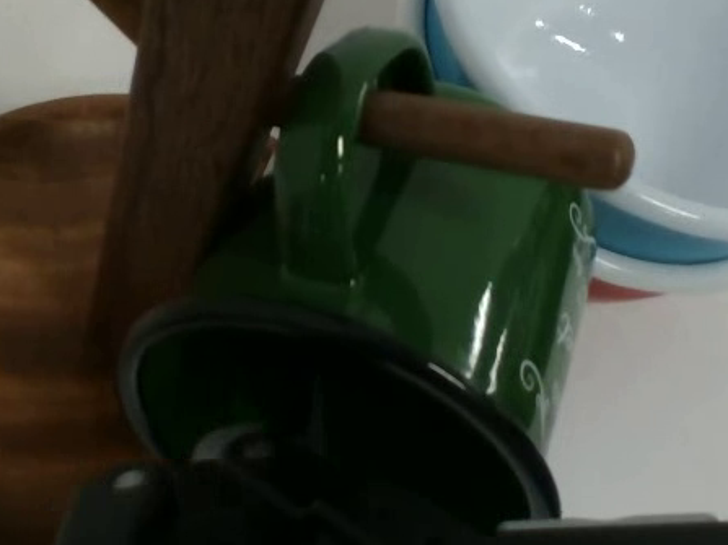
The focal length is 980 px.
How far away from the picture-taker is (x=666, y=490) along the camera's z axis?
0.299 m

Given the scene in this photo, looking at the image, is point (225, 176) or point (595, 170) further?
point (225, 176)

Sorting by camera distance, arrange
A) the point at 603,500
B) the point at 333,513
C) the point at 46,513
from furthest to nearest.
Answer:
1. the point at 603,500
2. the point at 46,513
3. the point at 333,513

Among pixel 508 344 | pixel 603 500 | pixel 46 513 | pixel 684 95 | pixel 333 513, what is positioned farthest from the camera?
pixel 684 95

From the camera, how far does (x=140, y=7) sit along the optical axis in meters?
0.134

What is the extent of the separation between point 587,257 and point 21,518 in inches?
5.37

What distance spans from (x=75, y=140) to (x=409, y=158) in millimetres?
117

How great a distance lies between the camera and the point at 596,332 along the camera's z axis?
1.028 ft

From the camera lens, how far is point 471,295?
159mm

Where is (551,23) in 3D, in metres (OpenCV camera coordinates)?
(0.063, -0.084, 0.330)

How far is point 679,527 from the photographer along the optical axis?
0.111m

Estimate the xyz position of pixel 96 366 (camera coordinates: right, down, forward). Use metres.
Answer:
(-0.064, 0.023, 0.237)

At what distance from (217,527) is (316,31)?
22.5cm

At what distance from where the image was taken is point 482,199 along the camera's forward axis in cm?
17.0

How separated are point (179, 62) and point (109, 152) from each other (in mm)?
126

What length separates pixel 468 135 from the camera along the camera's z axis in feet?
0.470

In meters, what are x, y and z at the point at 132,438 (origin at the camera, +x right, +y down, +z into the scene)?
(-0.055, 0.039, 0.235)

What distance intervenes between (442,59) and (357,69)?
0.118m

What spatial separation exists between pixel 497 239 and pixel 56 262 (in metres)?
0.124

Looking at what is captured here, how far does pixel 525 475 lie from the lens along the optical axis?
0.522 feet

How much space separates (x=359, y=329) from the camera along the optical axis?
0.490 feet

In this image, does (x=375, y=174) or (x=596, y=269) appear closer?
(x=375, y=174)

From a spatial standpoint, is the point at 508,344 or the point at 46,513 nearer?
the point at 508,344
